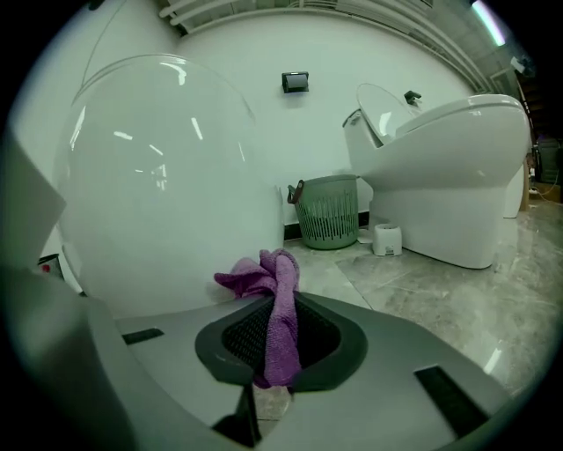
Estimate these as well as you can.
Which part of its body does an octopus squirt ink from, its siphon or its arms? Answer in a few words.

Its siphon.

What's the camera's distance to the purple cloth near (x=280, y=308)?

~0.086 metres

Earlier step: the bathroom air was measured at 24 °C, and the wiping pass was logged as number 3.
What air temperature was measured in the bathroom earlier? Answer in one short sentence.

The bathroom air was measured at 24 °C.

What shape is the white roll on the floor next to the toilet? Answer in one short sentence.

The white roll is shaped like a short cylinder.

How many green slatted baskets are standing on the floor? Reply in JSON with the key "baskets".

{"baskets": 1}

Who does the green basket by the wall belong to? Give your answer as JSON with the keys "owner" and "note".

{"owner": null, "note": "The photo can't show who owns the basket."}

